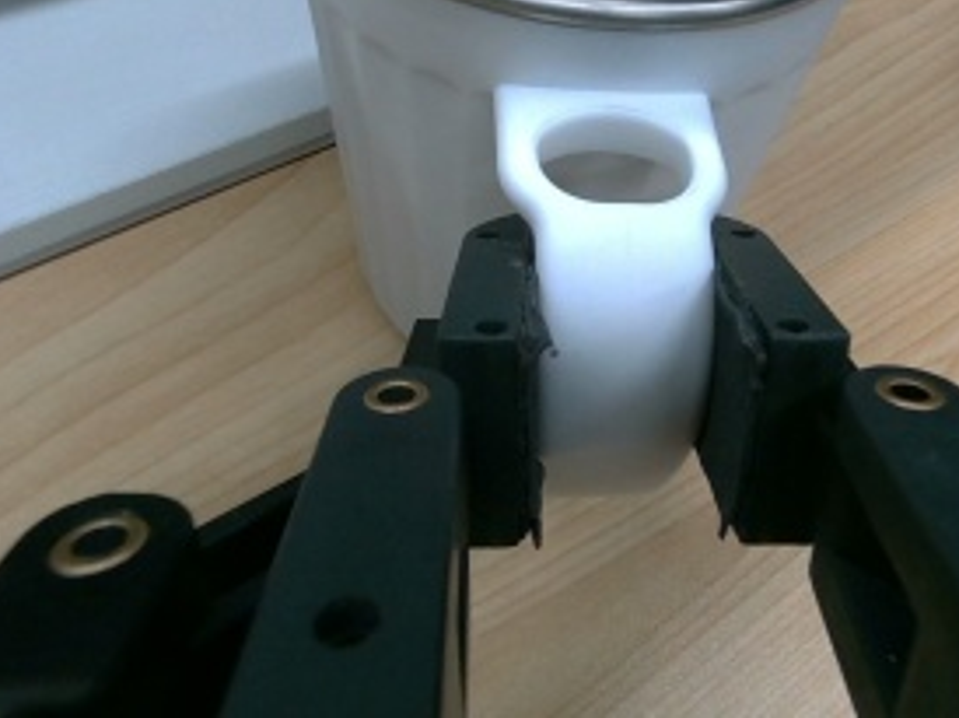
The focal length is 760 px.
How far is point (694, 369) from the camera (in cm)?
8.7
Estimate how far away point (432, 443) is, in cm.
6.6
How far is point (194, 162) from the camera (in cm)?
17.9
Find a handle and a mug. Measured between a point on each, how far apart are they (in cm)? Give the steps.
Handle: at (614, 306), depth ≈ 8.1 cm
Mug: at (575, 22), depth ≈ 8.3 cm
Gap across the image ≈ 3.1 cm
Depth gap = 8.3 - 8.1 = 0.2 cm
Distance = √(gap across the image² + depth gap²) = √(3.1² + 0.2²) = 3.1 cm
